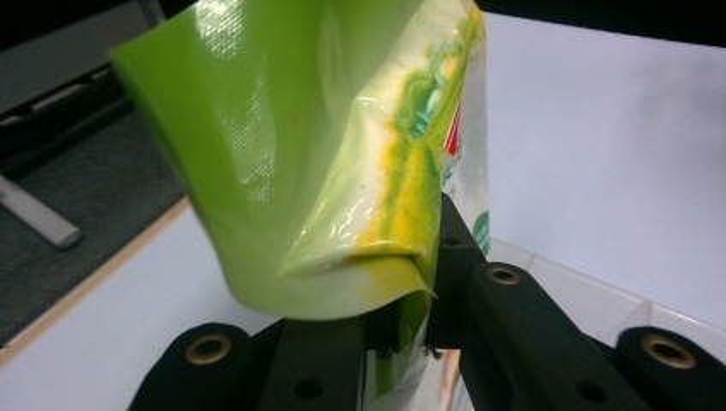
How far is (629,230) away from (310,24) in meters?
0.290

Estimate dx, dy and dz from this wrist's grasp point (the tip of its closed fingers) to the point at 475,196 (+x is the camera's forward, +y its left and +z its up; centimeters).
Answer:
(4.7, -3.9, 1.2)

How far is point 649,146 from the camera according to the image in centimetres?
32.3

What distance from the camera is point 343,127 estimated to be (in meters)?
0.070

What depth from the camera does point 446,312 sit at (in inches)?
3.26

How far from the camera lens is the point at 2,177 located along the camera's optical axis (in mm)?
1308

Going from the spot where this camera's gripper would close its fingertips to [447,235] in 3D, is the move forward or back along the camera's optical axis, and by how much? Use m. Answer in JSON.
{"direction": "back", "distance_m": 0.029}

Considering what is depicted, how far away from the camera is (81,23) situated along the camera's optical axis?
4.109ft

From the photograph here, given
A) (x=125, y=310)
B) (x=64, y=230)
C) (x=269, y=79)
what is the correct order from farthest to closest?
(x=64, y=230) > (x=125, y=310) > (x=269, y=79)

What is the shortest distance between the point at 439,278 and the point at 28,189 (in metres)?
1.692

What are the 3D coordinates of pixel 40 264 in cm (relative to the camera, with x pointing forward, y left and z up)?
(106.5, 93.3, -17.0)

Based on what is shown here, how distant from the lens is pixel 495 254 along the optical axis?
0.838ft

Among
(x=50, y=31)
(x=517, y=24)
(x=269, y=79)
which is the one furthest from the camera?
(x=50, y=31)

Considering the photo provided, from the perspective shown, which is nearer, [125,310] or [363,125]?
[363,125]

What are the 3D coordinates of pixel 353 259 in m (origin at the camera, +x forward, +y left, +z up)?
(0.065, 0.002, -0.009)

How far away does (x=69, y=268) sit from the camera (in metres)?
1.051

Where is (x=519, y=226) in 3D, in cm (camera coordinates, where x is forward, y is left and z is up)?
(27.1, -11.4, -1.5)

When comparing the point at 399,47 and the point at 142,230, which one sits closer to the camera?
the point at 399,47

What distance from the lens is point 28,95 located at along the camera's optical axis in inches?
47.80

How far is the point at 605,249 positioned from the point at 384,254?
0.819ft

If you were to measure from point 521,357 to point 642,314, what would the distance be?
0.741 ft

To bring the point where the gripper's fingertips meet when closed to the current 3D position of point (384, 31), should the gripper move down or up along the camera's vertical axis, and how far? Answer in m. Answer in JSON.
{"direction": "up", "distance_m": 0.044}

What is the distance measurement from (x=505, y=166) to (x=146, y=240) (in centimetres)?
29.4

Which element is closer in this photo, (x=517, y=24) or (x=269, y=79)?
(x=269, y=79)

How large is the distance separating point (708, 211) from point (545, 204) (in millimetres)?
115

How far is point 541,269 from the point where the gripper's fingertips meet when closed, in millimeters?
175

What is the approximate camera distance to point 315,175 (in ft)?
0.214
